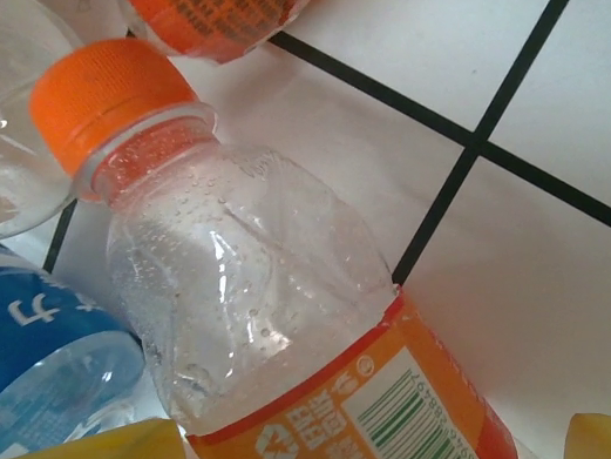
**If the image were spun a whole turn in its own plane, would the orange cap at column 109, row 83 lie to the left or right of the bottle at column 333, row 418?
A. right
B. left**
B

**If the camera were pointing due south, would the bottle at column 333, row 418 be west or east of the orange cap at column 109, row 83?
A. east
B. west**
B

